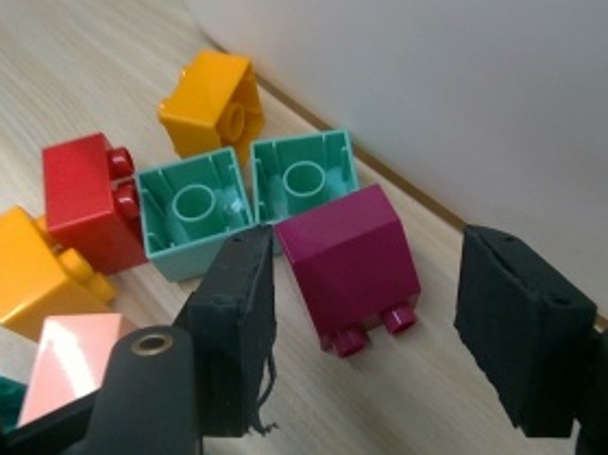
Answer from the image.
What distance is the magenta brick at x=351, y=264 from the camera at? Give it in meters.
~0.124 m
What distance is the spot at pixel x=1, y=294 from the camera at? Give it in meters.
~0.123 m
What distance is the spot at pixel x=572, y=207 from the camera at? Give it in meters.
~0.107 m
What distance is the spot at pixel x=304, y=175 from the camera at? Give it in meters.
~0.150 m
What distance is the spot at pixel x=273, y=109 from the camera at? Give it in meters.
~0.187 m
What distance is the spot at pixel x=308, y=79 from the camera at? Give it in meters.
~0.156 m
